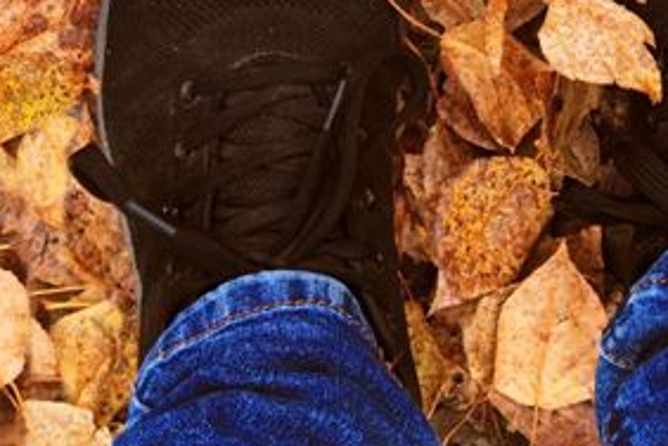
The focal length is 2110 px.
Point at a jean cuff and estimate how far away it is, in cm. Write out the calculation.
Location: (259, 304)
Endpoints: (162, 333), (349, 290)
Apparent size = sqrt((349 - 162)^2 + (333 - 290)^2) = 192 px
Actual size: about 6.5 cm
Distance from the camera = focal length * actual size / apparent size = 2110 * 6.5 / 192 = 71.4 cm
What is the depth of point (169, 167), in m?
0.759
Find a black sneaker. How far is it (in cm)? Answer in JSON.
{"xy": [249, 98], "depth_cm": 75.8}
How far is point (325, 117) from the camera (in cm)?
75.5
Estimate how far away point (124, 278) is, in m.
0.787
